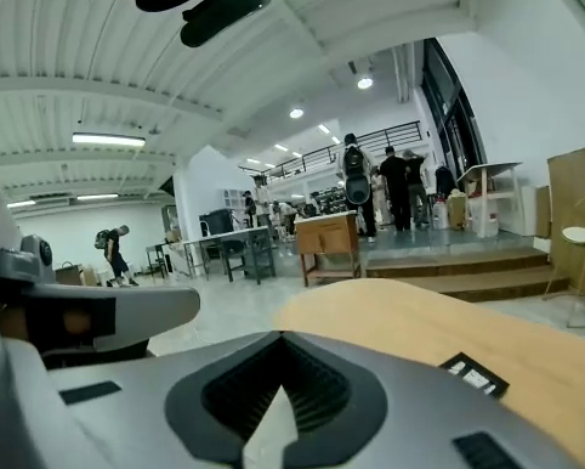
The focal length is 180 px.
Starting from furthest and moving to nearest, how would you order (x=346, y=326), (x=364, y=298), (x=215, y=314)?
(x=215, y=314) → (x=364, y=298) → (x=346, y=326)

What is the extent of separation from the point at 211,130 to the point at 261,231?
210.9 centimetres

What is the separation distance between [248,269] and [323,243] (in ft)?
4.518

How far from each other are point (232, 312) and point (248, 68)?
2.970 meters

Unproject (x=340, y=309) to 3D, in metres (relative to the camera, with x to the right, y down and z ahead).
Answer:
(0.152, 0.234, 0.545)

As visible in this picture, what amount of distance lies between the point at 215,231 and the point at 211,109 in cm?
233.5

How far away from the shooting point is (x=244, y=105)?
243.9 cm

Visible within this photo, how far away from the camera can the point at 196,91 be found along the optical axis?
2.045 m

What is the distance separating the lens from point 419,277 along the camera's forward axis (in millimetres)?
1426

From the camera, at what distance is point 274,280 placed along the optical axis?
2531mm

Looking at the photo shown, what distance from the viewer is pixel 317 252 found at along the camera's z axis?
188.9cm

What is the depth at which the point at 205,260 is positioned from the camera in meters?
3.492

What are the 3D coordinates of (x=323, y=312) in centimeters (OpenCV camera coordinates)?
(9.8, 24.3, 54.3)

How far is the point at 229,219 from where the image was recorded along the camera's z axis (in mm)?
3799

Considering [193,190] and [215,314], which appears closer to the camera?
[215,314]

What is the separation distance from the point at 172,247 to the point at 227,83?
323.6cm

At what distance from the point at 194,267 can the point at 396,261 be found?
143.37 inches

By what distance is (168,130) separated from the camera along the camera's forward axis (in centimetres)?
267.7

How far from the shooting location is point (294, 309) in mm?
606

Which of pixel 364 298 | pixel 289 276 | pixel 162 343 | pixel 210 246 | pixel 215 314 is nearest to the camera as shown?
pixel 364 298

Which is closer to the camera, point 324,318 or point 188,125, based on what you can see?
point 324,318

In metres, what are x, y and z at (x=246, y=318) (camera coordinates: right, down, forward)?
(-0.396, 0.745, 1.496)

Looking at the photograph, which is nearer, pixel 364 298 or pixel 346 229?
pixel 364 298
